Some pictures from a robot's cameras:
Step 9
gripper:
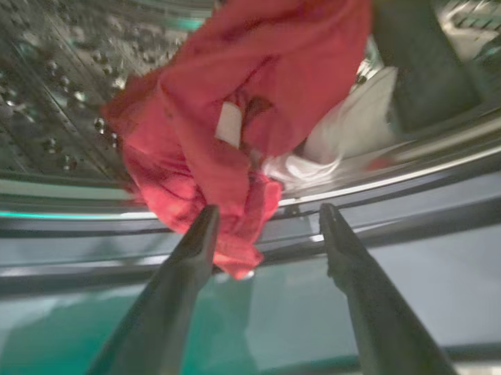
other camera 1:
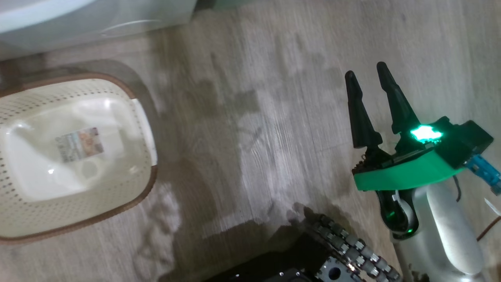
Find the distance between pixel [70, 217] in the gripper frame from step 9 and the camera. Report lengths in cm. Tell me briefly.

I'd estimate 13.1 centimeters.

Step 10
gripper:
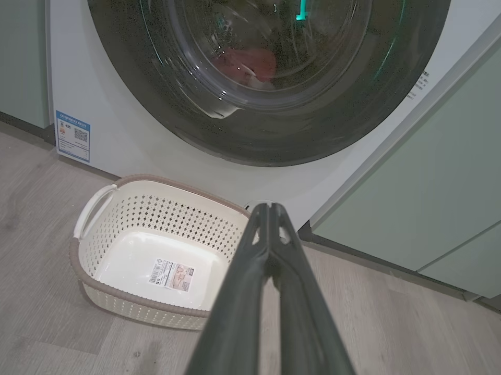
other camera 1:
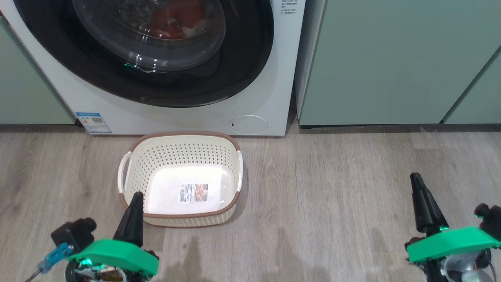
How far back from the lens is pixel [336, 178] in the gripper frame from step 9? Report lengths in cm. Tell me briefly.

The depth is 15.4 centimeters.

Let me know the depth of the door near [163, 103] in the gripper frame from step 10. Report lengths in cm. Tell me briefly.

I'd estimate 45.6 centimeters.

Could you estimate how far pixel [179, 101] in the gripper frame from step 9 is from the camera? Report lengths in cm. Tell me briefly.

The camera is 13.4 centimeters from pixel [179, 101] in the gripper frame from step 9.

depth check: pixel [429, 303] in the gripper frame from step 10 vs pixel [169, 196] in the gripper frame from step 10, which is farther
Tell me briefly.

Pixel [429, 303] in the gripper frame from step 10, I'd say.

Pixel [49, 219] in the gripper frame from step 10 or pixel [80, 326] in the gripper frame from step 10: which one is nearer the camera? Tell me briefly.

Pixel [80, 326] in the gripper frame from step 10, by the look of it.

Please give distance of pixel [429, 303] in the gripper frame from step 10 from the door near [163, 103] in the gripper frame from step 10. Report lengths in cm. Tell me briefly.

Around 104.6 centimeters, point to point.

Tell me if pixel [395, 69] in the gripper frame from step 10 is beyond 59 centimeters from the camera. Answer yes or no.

No

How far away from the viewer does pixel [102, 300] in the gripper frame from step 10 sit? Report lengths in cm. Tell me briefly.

Maybe 40.9 centimeters.

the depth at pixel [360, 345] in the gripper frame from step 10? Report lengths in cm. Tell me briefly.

63.7 centimeters from the camera.

